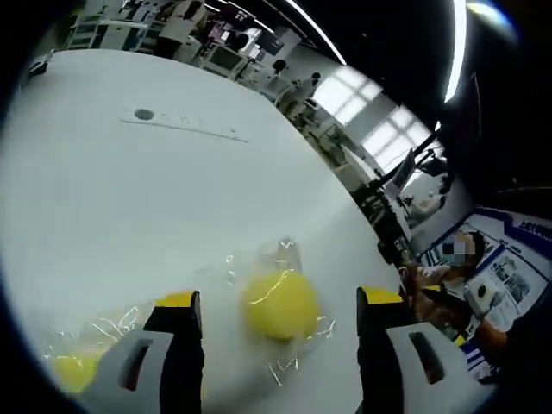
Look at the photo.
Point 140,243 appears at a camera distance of 133 millimeters.
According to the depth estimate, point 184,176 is 221 millimeters from the camera.
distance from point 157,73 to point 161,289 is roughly 587 millimeters
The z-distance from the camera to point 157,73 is 345 millimeters.
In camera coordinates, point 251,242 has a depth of 231 millimeters.
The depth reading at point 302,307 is 165 millimeters.
